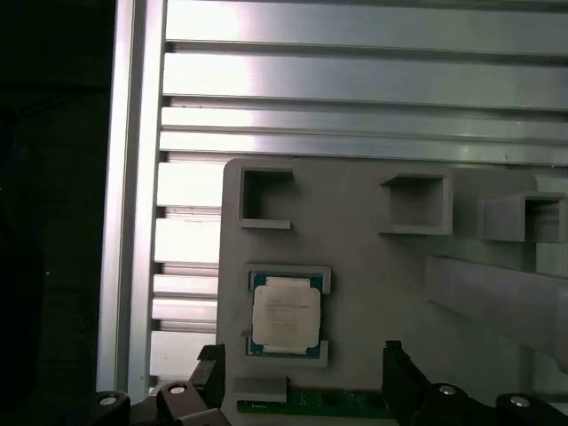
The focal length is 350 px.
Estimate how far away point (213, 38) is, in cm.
25.4
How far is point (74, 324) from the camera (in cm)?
108.3
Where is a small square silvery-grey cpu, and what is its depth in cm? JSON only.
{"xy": [287, 305], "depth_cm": 22.6}
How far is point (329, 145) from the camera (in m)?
0.251
